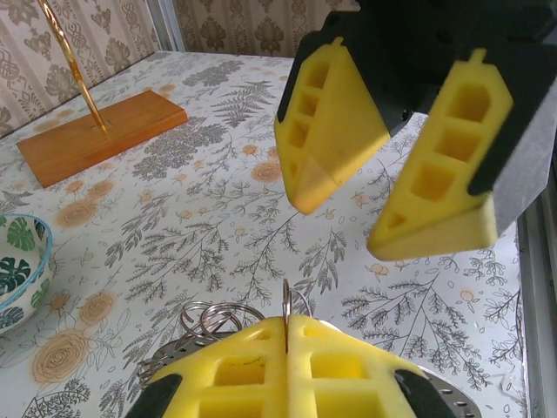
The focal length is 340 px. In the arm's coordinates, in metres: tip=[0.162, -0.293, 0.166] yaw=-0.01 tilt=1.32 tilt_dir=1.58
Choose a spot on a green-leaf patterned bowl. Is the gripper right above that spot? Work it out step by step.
Green-leaf patterned bowl: at (26, 237)
Where the gripper would land: below the image
Gap right in the image ≈ -0.241 m
Gap up in the image ≈ 0.165 m
Image right, in the arm's axes = (cos(yaw), sin(yaw)) = (cos(-0.01), sin(-0.01)) = (1.000, -0.010)
Image up, in the arm's axes = (-sin(yaw), cos(yaw)) = (0.010, 1.000)
Move = gap right × image right + gap up × image up = -0.241 × (1.000, -0.010) + 0.165 × (0.010, 1.000) = (-0.239, 0.167) m
Goal = tip + move = (0.162, -0.293) + (-0.239, 0.167) = (-0.077, -0.126) m
Distance to move = √((-0.239)² + 0.167²) = 0.292 m
Lined up (within 0.02 m)? 0.292 ≥ 0.02, so no
